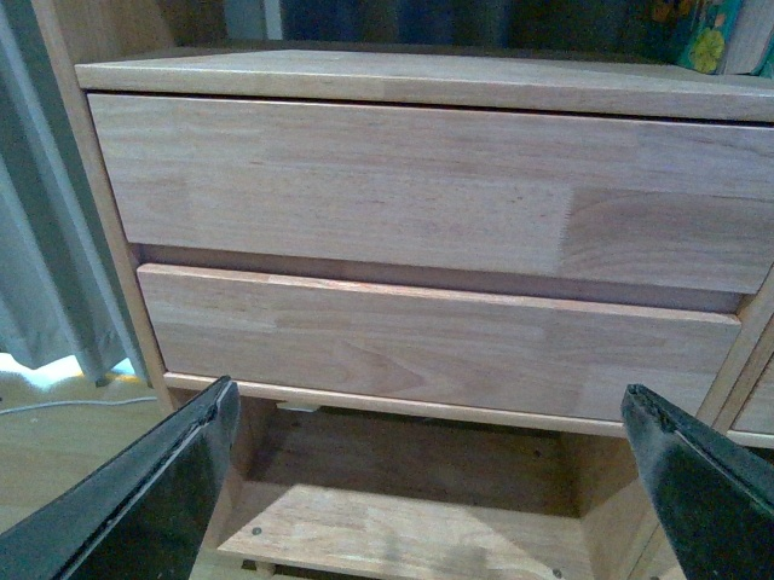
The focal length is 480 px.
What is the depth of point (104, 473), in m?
0.071
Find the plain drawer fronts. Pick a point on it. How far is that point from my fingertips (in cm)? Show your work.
Where the fingertips would meet: at (428, 398), depth ~ 10.2 cm
Plain drawer fronts: at (423, 192), depth ~ 37.0 cm
Forward = object depth - fingertip depth = 37.0 - 10.2 = 26.8 cm
Right of the fingertips ~ 2.0 cm
Down from the fingertips ~ -10.1 cm
Straight-line distance = sqrt(forward**2 + right**2 + down**2) = sqrt(26.8**2 + 2.0**2 + (-10.1)**2) = 28.7 cm
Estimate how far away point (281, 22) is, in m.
0.702
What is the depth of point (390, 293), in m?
0.423
